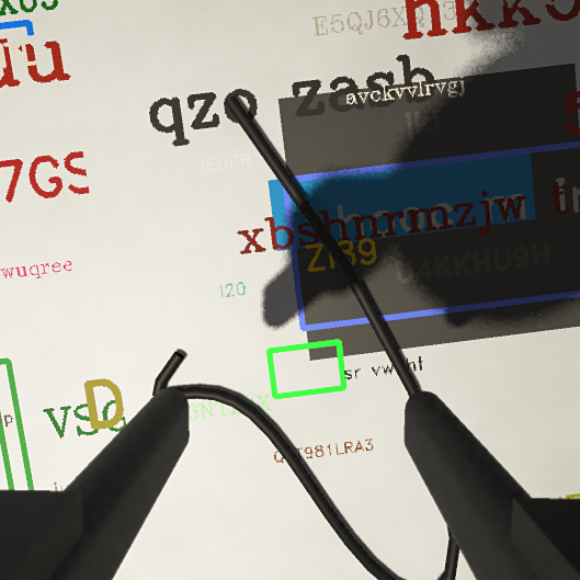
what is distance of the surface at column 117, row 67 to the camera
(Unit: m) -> 0.205 meters
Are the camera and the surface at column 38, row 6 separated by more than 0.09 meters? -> yes
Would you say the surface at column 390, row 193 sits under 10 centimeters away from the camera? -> no
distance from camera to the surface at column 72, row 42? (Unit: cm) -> 20.4 centimeters
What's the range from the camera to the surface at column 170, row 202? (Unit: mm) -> 210 millimeters
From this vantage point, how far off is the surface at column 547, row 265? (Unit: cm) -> 21.6 centimeters
